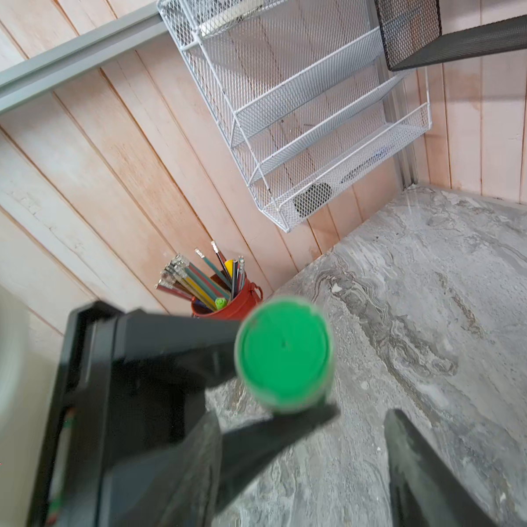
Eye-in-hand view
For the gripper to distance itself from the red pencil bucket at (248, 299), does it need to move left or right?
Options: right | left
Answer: right
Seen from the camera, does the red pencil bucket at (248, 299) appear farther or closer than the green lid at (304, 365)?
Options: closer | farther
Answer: farther
